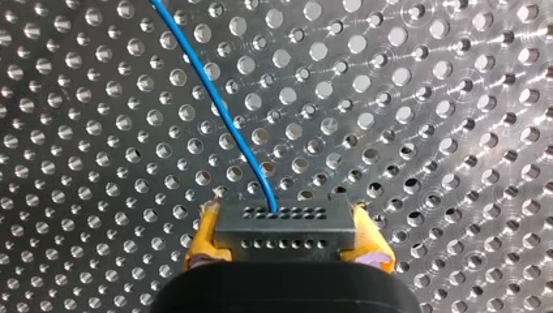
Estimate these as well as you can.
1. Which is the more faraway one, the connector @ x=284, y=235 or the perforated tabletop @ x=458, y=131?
perforated tabletop
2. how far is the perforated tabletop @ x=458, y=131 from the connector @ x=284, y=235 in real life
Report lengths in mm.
139
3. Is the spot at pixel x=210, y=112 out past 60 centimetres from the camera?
Nope
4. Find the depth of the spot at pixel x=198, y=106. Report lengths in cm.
22.5
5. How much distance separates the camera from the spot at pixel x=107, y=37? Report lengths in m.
0.221
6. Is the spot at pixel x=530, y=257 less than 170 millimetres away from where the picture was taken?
Nope
